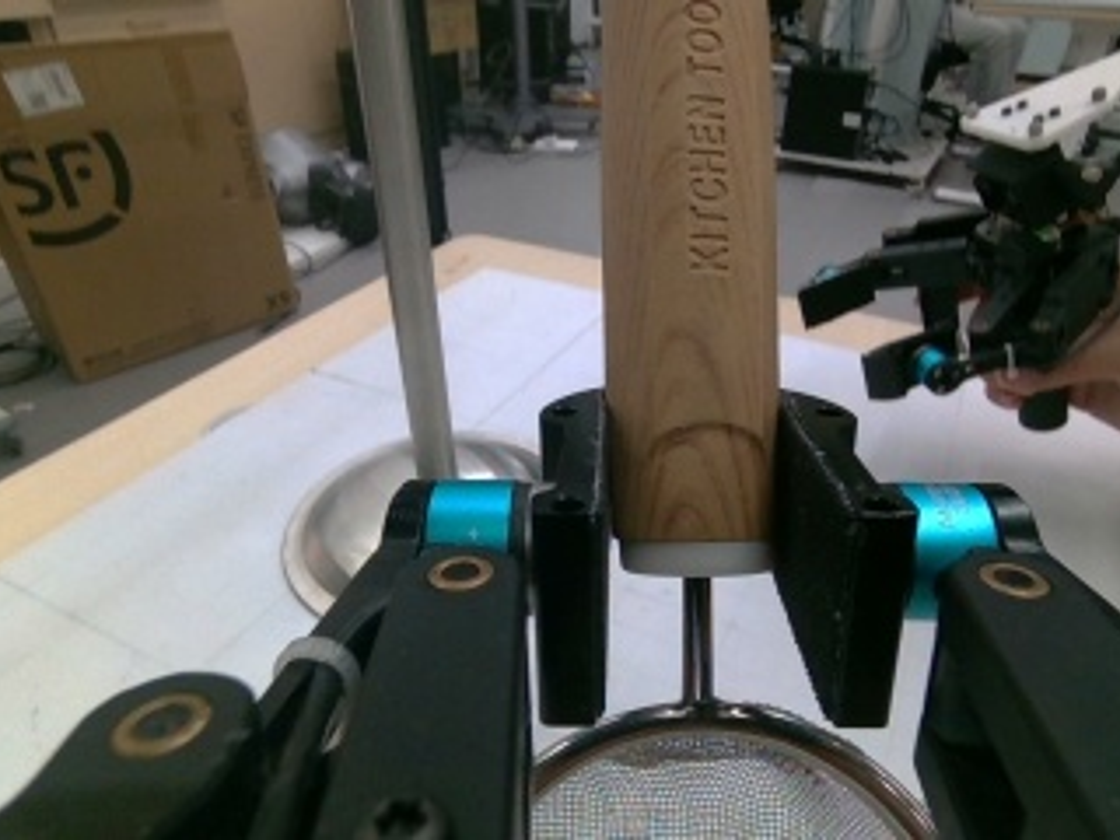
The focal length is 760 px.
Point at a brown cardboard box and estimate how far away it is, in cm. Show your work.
Pixel: (113, 155)
Edge pixels: (75, 46), (151, 359)
Size in the image = sqrt((151 - 75)^2 + (359 - 46)^2) = 322 px
Actual size: about 65.5 cm
Depth = focal length * actual size / size in the image = 760 * 65.5 / 322 = 154.6 cm
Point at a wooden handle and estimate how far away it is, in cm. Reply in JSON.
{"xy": [705, 509], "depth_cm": 9.8}
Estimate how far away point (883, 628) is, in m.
0.078
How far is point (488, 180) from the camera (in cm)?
309.7
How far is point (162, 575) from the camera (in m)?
0.339
